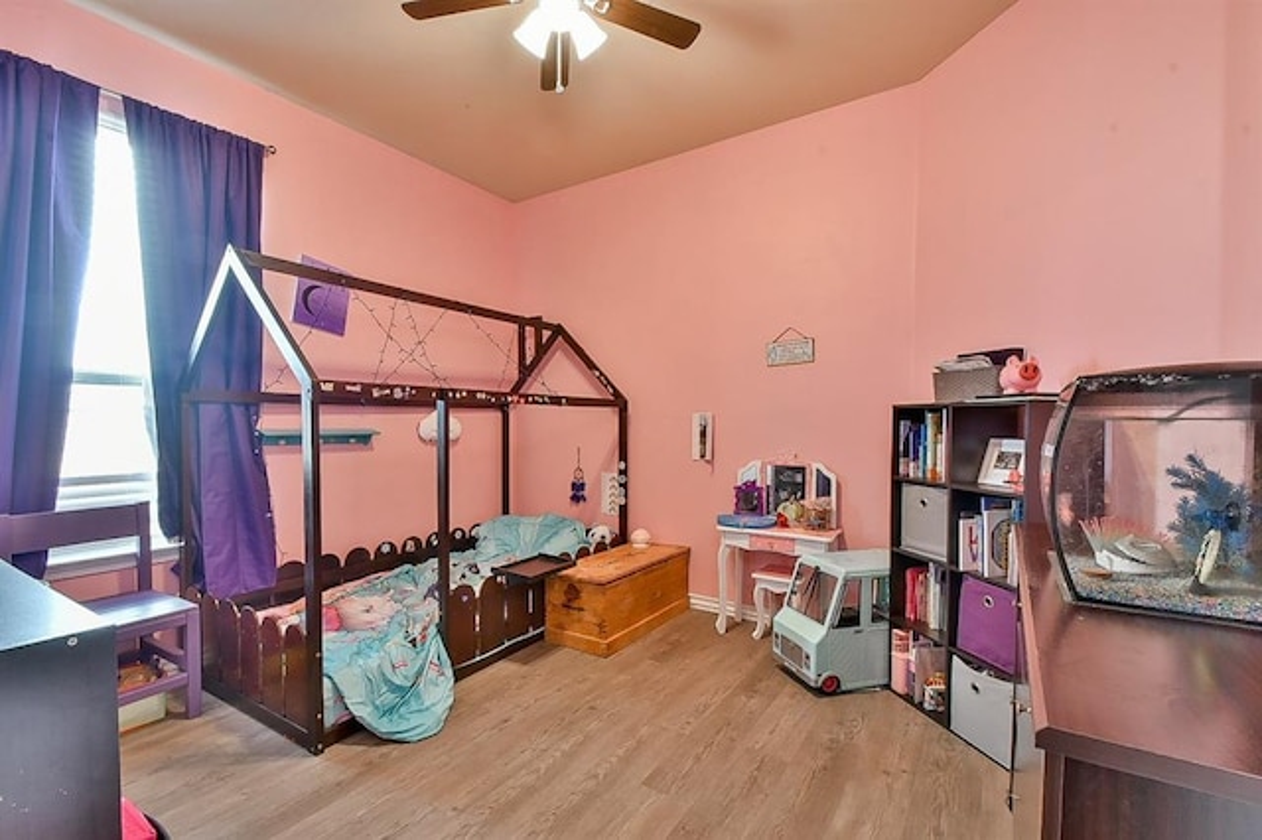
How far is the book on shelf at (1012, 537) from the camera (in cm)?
205.2
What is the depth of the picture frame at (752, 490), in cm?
330.5
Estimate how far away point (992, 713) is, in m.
2.047
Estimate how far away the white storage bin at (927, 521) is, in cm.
241.2
